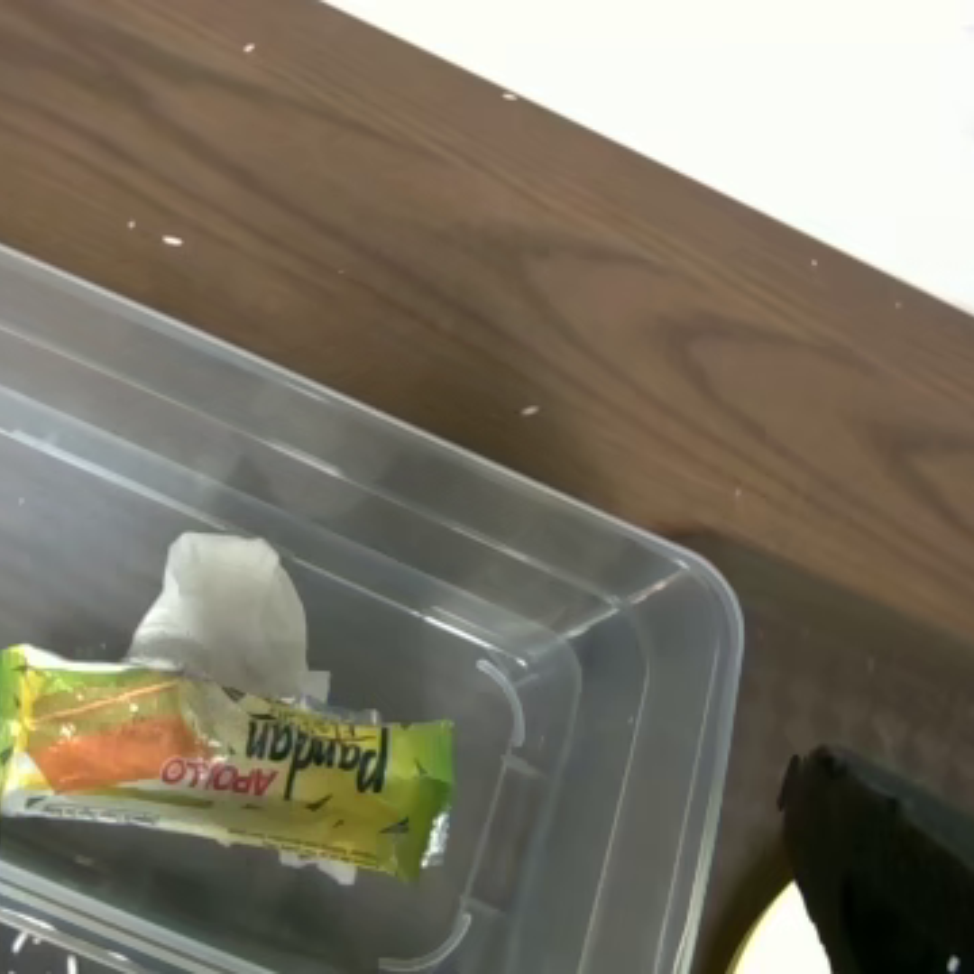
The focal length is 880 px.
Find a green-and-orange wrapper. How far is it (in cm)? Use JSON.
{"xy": [120, 742], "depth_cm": 24.2}
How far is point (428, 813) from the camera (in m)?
0.24
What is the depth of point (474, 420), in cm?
35.5
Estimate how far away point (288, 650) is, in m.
0.27
